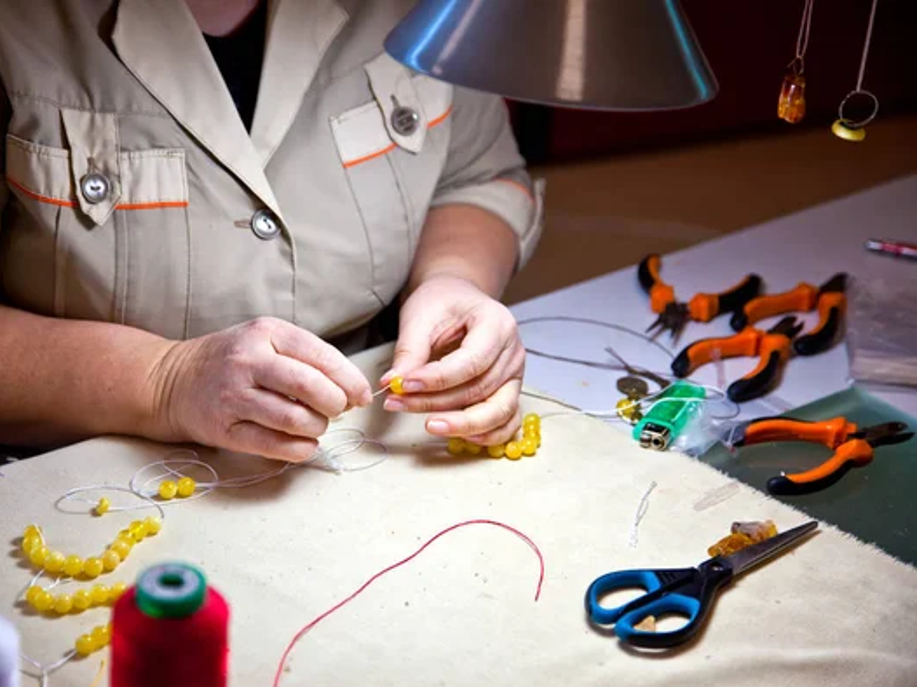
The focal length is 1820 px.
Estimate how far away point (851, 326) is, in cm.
136.6
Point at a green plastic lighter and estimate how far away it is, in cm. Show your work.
Position in the image: (668, 415)
Edges: (642, 447), (698, 386)
Span in pixels = sqrt((698 - 642)**2 + (447 - 386)**2) = 83 px
True span ~ 5.5 cm
Depth = focal length * true span / span in pixels = 1820 * 5.5 / 83 = 120.6 cm
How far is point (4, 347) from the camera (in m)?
1.187
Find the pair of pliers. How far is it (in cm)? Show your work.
Position in the image: (832, 438)
Edges: (733, 445), (912, 436)
Span in pixels = sqrt((912 - 733)**2 + (445 - 436)**2) = 179 px
True span ~ 12.1 cm
Depth = focal length * true span / span in pixels = 1820 * 12.1 / 179 = 123.0 cm
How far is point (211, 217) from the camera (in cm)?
120.7
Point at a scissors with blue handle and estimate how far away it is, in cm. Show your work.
Position in the image: (679, 591)
Edges: (597, 623), (816, 525)
Span in pixels = sqrt((816 - 597)**2 + (623 - 525)**2) = 240 px
True span ~ 13.8 cm
Depth = focal length * true span / span in pixels = 1820 * 13.8 / 240 = 104.7 cm
